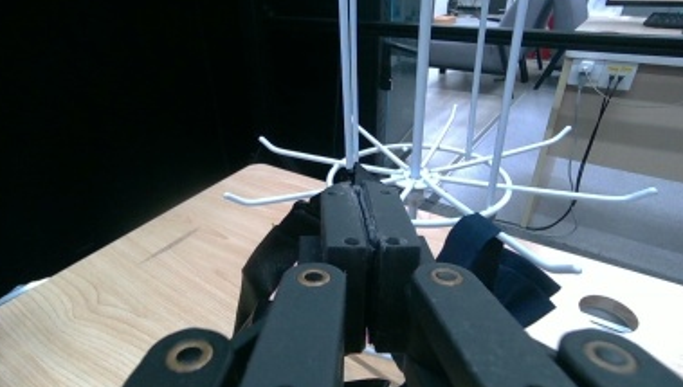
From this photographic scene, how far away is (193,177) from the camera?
1298 millimetres

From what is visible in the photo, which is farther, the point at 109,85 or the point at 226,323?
the point at 109,85

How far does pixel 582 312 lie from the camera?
0.407m

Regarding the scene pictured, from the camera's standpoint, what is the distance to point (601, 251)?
147.8 centimetres

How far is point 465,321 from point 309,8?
53.35 inches

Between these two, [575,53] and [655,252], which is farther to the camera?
[655,252]

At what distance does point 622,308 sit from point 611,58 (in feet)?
3.590

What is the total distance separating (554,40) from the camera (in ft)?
3.149

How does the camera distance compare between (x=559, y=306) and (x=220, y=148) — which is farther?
(x=220, y=148)

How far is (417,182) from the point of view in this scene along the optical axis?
21.9 centimetres

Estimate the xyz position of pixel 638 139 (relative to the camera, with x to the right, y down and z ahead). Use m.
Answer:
(0.938, -0.171, 1.271)

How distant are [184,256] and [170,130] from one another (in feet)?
2.657

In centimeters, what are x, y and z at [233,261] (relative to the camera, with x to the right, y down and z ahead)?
(-13.1, 8.3, 46.7)

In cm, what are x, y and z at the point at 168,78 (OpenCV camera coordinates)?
(-50.6, -33.7, 111.9)

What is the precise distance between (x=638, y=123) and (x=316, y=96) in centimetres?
103.4

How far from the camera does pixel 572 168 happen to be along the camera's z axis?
150.6 cm

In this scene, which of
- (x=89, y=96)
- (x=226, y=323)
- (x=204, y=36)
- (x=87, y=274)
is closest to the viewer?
(x=226, y=323)

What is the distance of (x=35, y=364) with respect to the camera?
0.348 metres

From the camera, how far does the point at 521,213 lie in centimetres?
172.4

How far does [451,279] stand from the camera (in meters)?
0.075

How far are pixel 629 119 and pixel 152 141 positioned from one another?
57.67 inches

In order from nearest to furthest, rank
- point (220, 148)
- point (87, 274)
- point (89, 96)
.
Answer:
point (87, 274)
point (89, 96)
point (220, 148)

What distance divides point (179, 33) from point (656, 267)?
5.739 feet
